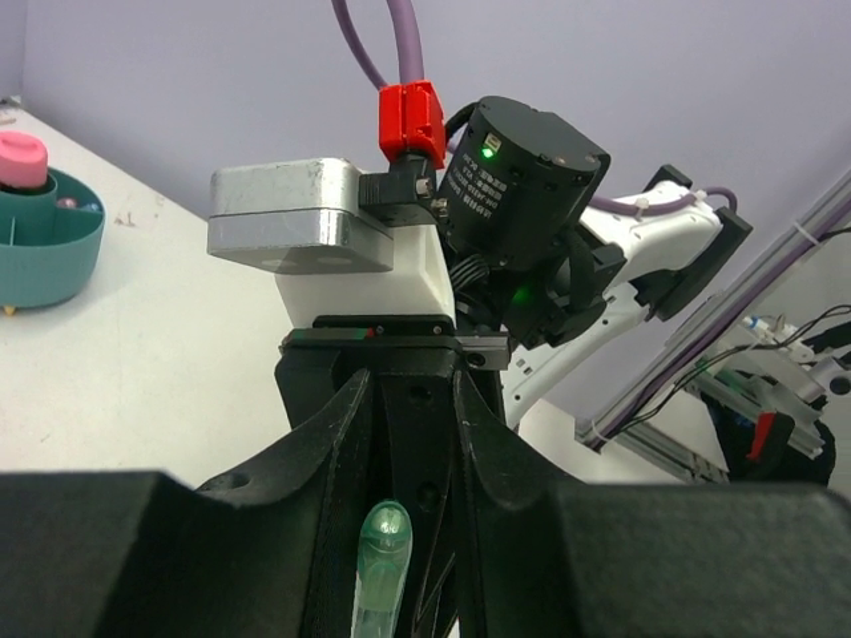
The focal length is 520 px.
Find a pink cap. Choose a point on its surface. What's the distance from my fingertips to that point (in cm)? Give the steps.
Where the fingertips would meet: pixel (404, 408), depth ≈ 14.8 cm
Pink cap: pixel (20, 157), depth ≈ 45.8 cm
Ahead = object depth - fingertip depth = 45.8 - 14.8 = 31.0 cm
Right of the fingertips ≈ -36.1 cm
Down from the fingertips ≈ -17.2 cm
Straight-line distance = sqrt(ahead^2 + right^2 + down^2) = sqrt(31.0^2 + (-36.1)^2 + (-17.2)^2) = 50.6 cm
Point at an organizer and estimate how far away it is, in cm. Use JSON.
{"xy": [47, 246], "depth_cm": 47.1}
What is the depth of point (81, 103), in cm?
77.3
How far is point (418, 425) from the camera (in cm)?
15.5
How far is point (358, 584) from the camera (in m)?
0.112
